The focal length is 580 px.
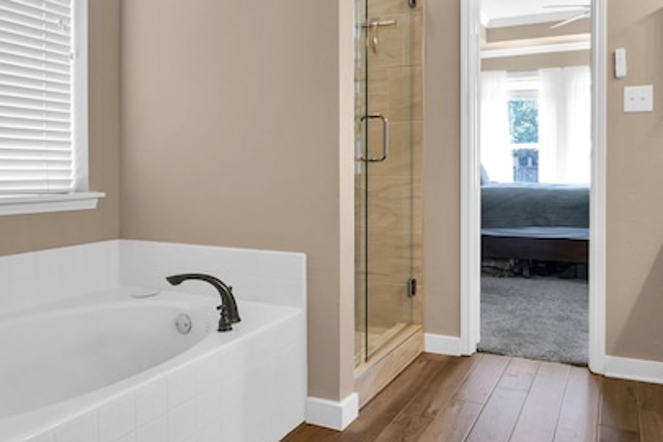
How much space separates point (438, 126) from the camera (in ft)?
10.2

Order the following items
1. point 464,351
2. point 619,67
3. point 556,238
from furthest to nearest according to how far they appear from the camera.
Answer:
point 556,238 → point 464,351 → point 619,67

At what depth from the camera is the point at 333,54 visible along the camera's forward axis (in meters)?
2.17

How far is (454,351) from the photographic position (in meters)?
3.16

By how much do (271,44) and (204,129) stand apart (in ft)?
1.54

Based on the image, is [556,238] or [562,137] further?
[562,137]

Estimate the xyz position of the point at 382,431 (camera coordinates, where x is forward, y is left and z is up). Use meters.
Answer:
(2.27, -0.20, -0.79)

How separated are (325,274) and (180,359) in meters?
0.70

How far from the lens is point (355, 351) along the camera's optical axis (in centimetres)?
249

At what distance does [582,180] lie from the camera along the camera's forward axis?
7.66 m

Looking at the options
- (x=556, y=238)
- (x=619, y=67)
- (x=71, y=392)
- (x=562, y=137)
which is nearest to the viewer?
(x=71, y=392)

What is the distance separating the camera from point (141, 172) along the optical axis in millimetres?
2634

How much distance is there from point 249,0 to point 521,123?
6.50m

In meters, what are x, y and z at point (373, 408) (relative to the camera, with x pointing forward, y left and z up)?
(2.49, -0.18, -0.78)

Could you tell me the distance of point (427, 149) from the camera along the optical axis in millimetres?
3141

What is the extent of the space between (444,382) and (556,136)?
19.6ft

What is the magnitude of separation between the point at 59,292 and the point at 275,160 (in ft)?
3.36

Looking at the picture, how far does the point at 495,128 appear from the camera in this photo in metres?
8.17

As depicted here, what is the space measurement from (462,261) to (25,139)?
83.4 inches

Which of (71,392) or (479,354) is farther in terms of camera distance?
(479,354)

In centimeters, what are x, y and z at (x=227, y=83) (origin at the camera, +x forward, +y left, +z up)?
(239, 43, 57)

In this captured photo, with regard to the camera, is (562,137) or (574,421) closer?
(574,421)

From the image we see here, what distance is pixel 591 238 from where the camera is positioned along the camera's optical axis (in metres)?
2.81
